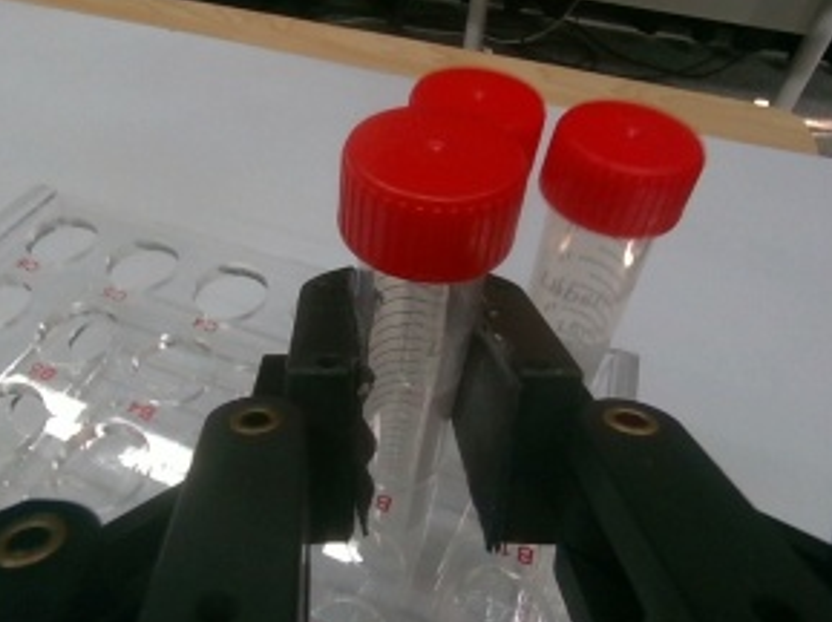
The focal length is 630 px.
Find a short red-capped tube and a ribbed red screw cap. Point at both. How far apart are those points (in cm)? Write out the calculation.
Short red-capped tube: pixel (623, 165), depth ≈ 8.3 cm
Ribbed red screw cap: pixel (479, 93), depth ≈ 8.0 cm
Offset across the image ≈ 2.2 cm
Depth offset = 8.3 - 8.0 = 0.3 cm
Distance = √(offset across the image² + depth offset²) = √(2.2² + 0.3²) = 2.2 cm
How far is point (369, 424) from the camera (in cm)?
8.9
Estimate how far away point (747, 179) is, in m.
0.307
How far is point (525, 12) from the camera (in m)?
1.970
